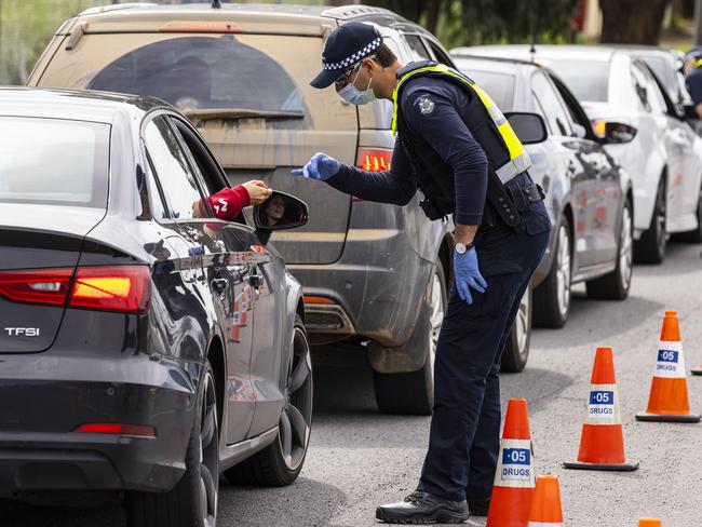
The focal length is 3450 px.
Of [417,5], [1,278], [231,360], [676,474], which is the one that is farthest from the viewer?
[417,5]

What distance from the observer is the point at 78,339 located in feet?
32.0

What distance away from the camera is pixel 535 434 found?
55.0 feet

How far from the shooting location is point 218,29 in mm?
16734

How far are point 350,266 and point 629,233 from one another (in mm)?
12903

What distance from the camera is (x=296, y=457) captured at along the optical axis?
47.1 ft

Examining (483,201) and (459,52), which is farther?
(459,52)

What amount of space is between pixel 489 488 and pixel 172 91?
411 centimetres

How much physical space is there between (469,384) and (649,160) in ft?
65.2

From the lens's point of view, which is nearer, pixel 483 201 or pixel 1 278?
pixel 1 278

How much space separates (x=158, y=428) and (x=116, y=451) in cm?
21

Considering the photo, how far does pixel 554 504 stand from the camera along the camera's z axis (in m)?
10.9

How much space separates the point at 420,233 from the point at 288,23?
1.21 m

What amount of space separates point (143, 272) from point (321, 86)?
3.15 m

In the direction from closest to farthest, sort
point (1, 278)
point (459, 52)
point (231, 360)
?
point (1, 278) < point (231, 360) < point (459, 52)

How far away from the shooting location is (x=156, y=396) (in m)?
9.84

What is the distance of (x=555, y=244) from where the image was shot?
23594 mm

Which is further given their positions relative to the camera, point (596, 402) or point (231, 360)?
point (596, 402)

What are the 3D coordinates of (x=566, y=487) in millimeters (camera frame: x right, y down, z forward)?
(898, 934, 14367)

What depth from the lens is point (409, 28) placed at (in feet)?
61.7

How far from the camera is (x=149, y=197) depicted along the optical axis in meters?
10.8

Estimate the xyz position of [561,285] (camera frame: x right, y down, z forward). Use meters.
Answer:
(1.51, 0.16, 24.70)

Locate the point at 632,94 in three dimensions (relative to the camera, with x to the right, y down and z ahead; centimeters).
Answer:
(258, -155, 3164)
